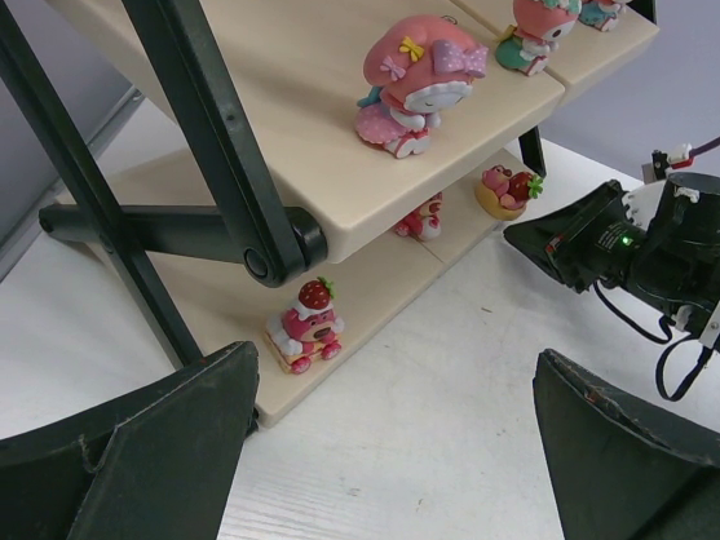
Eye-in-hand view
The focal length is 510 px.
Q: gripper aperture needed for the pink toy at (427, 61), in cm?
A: Roughly 3.4cm.
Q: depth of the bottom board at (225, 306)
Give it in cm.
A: Roughly 38.3cm.
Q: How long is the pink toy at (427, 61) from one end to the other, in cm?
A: Roughly 5.6cm.
